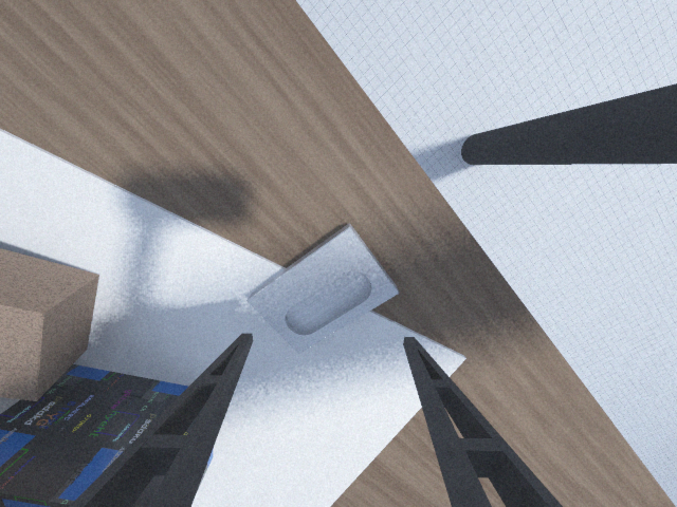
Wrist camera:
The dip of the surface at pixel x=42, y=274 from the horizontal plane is 90 degrees.
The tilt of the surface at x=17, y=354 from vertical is 77 degrees.
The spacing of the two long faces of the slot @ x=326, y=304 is 2.0cm.
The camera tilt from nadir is 20 degrees.
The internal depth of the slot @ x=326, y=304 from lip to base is 0.4cm.
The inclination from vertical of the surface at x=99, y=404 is 0 degrees.
